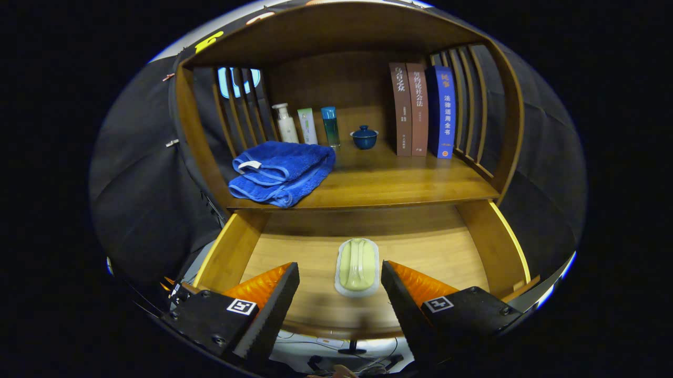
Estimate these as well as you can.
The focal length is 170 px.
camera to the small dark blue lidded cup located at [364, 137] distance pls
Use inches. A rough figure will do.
around 16 in
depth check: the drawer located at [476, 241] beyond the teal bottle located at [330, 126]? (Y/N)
N
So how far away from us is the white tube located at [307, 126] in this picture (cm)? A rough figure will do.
around 43 cm
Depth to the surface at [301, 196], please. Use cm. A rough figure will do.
around 28 cm
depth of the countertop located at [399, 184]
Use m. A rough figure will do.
around 0.29 m
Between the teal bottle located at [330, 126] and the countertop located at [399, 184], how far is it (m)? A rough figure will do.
around 0.27 m
